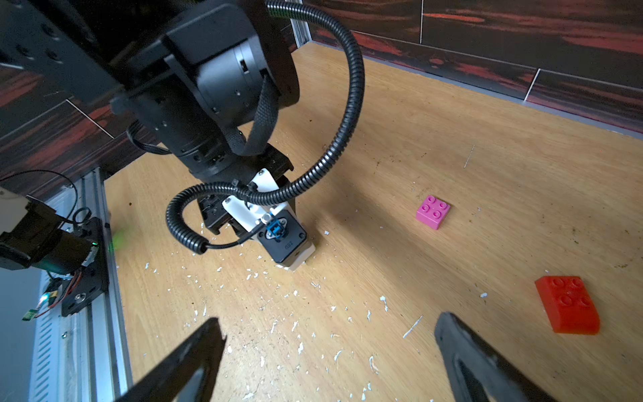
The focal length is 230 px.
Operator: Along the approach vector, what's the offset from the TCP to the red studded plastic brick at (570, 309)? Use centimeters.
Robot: 8.8
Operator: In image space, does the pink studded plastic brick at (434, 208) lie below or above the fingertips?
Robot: above
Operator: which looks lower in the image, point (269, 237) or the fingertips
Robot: the fingertips
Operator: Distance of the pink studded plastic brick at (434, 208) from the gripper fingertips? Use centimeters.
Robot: 25.9
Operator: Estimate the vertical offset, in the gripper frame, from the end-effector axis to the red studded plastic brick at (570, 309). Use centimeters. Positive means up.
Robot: -9.7
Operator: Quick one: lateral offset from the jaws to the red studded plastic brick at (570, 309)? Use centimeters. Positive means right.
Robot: 23.5
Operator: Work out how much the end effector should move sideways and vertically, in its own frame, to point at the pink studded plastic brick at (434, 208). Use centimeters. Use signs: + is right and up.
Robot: 14.6, -5.9
